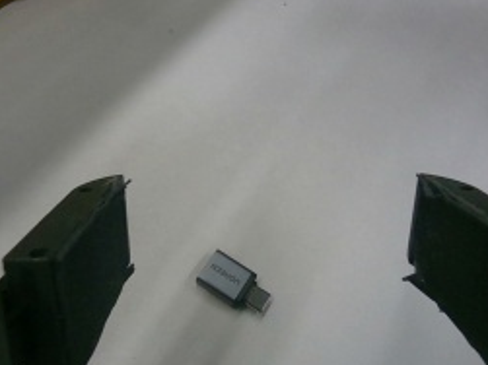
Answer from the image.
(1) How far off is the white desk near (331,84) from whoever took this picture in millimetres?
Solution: I'd say 223 mm.
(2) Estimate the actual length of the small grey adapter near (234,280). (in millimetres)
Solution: Somewhere around 26 mm.
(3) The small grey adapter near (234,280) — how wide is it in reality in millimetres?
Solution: It measures about 14 mm.
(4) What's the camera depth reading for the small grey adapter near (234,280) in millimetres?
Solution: The camera is 151 mm from the small grey adapter near (234,280).
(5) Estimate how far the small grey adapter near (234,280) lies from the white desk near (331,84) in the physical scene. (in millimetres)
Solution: Close to 123 mm.
